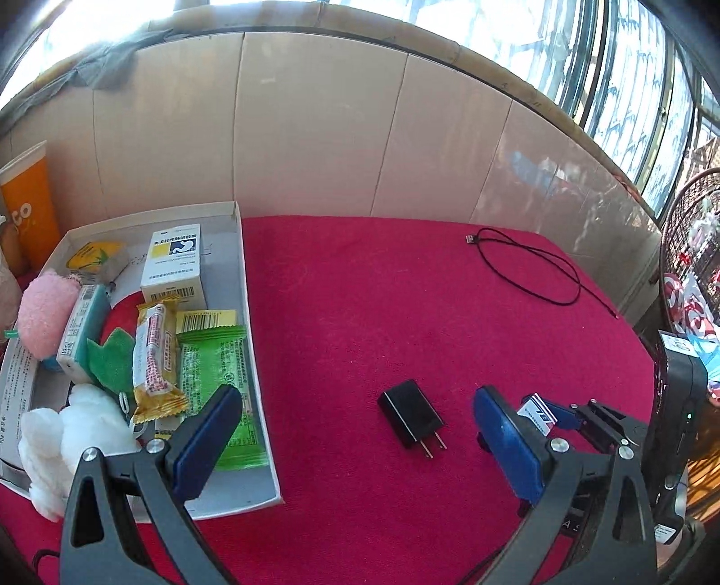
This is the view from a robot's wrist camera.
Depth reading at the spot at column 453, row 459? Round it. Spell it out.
seventeen centimetres
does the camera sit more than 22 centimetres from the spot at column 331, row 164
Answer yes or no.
yes
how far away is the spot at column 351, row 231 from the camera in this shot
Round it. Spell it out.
thirty-six centimetres
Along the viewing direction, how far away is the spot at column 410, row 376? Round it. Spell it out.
twenty-two centimetres
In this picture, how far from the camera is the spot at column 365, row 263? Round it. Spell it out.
thirty-one centimetres
